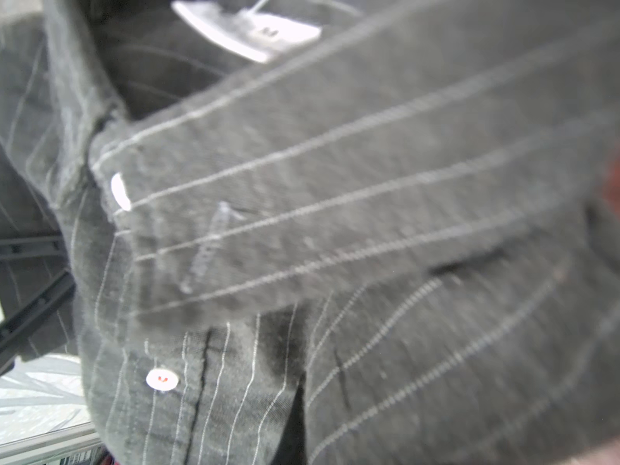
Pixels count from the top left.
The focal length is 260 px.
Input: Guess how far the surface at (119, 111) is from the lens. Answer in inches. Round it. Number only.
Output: 3
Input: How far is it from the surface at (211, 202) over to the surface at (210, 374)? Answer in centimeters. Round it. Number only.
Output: 9
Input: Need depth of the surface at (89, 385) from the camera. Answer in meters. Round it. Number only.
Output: 0.14
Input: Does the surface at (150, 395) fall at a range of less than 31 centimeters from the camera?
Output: Yep.
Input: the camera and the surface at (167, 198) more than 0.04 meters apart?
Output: Yep.
